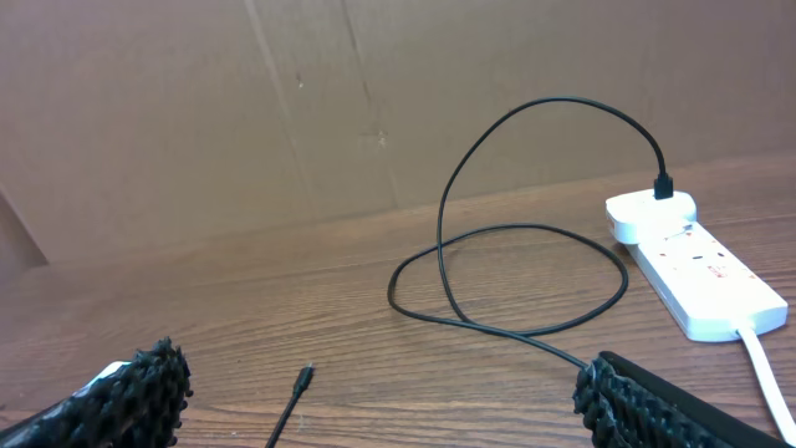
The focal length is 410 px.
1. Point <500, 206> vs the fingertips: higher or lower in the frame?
higher
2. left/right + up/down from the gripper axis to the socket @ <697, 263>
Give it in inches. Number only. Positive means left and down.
[-9.8, 3.8]
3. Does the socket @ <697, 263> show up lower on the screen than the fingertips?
no
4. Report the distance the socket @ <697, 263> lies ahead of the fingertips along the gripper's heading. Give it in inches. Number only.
8.5
